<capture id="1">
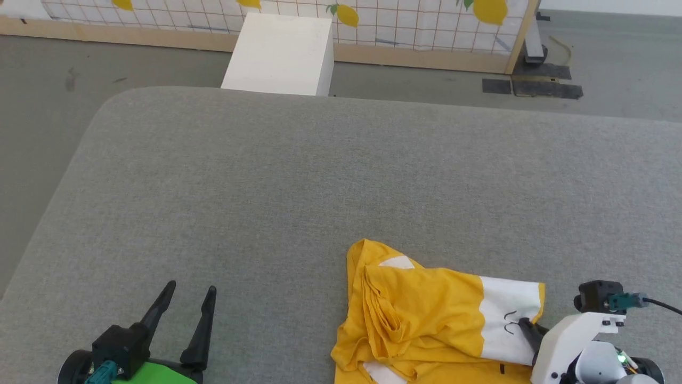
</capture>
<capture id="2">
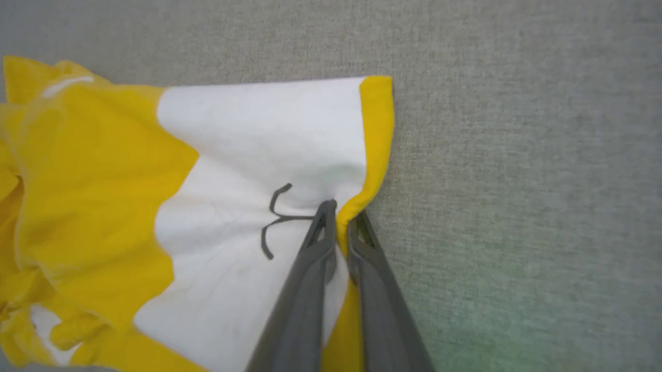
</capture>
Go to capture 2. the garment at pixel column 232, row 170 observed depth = 105 mm
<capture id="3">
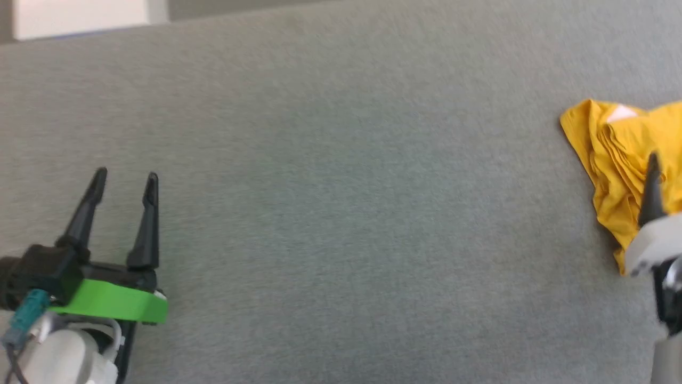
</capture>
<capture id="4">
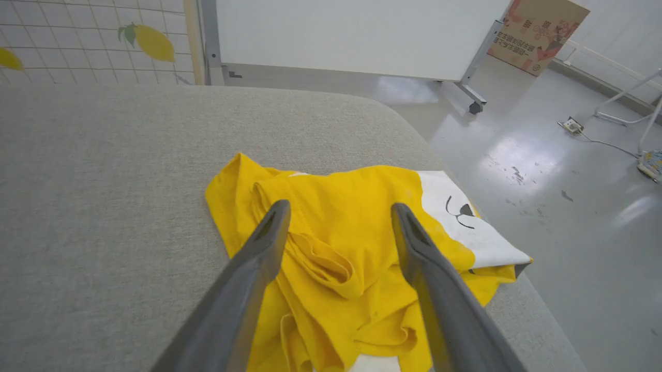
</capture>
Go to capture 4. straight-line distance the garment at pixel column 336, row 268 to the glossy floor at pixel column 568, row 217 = 1127 mm
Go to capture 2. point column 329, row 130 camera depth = 90 mm
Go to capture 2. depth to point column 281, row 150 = 94 mm
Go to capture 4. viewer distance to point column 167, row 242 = 158 mm
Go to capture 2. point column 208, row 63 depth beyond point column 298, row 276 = 58 mm
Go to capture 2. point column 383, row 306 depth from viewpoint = 61 mm
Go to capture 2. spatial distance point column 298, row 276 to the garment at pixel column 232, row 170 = 58 mm
